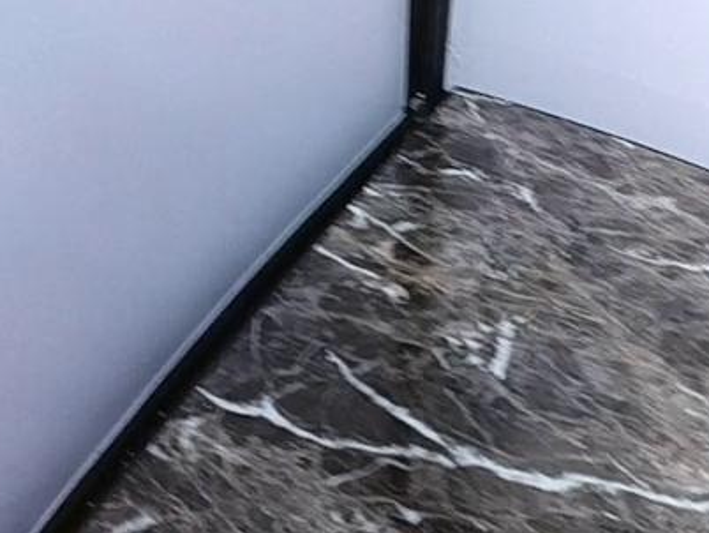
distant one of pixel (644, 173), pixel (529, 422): pixel (644, 173)
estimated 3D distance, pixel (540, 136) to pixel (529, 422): 10 inches
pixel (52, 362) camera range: 10 inches
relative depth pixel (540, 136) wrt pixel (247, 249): 3 inches
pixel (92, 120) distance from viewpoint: 10 inches
